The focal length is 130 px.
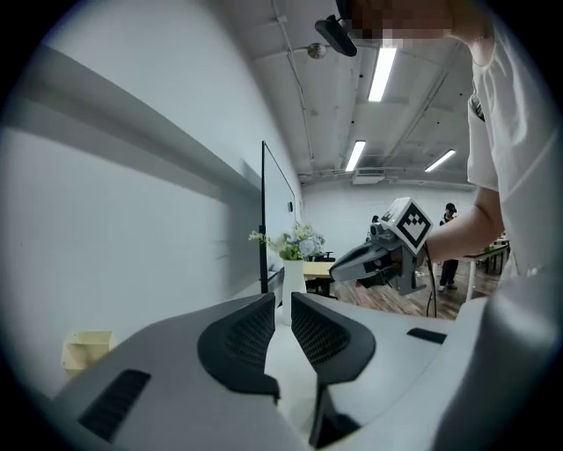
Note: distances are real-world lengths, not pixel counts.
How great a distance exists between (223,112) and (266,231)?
80.7cm

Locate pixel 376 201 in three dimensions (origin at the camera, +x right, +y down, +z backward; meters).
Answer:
(3.332, -0.830, -4.129)

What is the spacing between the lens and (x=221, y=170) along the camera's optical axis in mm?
758

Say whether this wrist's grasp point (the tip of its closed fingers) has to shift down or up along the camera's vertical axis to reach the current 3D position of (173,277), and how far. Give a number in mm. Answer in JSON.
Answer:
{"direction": "down", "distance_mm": 191}

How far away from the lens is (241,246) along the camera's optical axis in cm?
107.2

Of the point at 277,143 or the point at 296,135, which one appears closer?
the point at 277,143

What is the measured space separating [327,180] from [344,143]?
5.928ft

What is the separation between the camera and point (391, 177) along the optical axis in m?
3.628

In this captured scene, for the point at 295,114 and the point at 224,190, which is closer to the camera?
the point at 224,190

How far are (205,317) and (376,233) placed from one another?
278 millimetres

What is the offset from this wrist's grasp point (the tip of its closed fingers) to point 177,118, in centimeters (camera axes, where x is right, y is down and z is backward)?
(-42.8, -47.7, -24.8)

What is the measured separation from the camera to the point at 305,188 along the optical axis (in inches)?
191.55

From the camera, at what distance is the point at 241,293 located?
1.009 metres

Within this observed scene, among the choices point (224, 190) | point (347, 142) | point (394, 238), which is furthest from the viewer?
point (347, 142)

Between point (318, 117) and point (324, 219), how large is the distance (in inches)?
124.91

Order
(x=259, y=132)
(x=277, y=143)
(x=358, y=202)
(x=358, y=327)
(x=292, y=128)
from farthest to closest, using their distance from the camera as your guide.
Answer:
(x=358, y=202), (x=292, y=128), (x=277, y=143), (x=259, y=132), (x=358, y=327)

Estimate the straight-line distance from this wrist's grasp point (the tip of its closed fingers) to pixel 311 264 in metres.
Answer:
1.787

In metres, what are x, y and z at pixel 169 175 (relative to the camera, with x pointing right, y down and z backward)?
(-0.541, -0.233, -0.499)

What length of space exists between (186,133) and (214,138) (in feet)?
0.609

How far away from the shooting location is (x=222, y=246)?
85.2 centimetres

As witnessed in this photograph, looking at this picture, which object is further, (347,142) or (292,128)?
(347,142)

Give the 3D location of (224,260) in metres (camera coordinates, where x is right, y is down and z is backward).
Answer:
(-0.401, 0.249, -0.862)

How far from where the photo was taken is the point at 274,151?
1682 mm

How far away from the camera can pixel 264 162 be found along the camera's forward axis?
835 mm

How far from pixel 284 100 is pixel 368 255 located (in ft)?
8.664

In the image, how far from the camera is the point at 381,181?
4120 millimetres

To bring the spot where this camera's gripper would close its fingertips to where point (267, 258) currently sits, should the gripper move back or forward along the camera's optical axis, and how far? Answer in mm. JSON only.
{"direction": "forward", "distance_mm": 645}
